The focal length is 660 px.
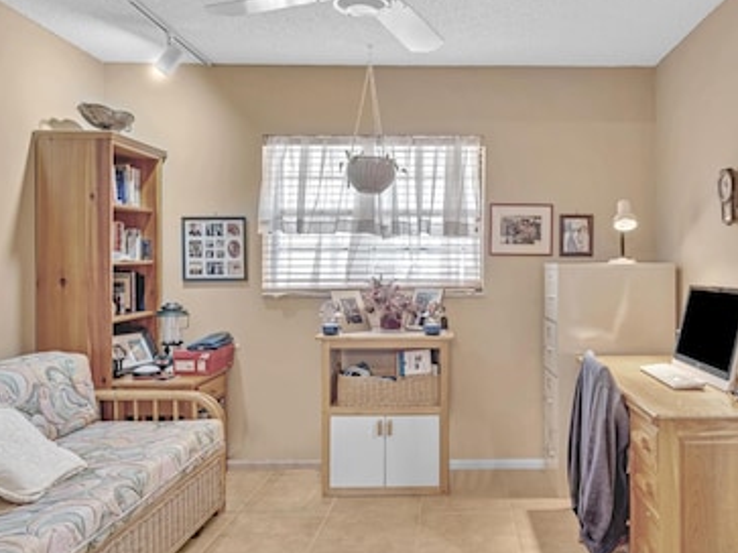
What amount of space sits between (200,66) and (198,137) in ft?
1.48

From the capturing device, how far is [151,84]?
14.9ft

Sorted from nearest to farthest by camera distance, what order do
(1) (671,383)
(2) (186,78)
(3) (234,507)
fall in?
(1) (671,383) < (3) (234,507) < (2) (186,78)

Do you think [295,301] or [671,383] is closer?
[671,383]

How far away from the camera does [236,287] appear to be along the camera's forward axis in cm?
445

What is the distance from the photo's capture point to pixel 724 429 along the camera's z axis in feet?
6.99

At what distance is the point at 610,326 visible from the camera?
364cm

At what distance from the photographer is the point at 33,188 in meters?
3.87

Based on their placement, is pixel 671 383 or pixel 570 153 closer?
pixel 671 383

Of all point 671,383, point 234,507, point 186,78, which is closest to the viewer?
point 671,383

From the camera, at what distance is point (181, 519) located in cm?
316

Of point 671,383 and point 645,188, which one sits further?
point 645,188

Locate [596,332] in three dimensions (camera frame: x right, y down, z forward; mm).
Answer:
(1300, 320, 3642)

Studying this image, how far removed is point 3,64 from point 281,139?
1.48m

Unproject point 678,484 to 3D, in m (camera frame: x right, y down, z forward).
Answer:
(1.05, 0.71, 2.13)

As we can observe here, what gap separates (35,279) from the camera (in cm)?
386

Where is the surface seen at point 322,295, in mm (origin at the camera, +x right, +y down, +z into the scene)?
(-283, 128, 4367)

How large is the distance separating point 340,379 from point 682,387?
6.64ft

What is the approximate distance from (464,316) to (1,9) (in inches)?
117

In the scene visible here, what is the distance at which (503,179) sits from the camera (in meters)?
4.28

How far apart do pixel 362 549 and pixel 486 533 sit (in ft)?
2.04

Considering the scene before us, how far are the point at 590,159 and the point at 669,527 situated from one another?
2664 mm

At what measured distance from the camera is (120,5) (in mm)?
3558
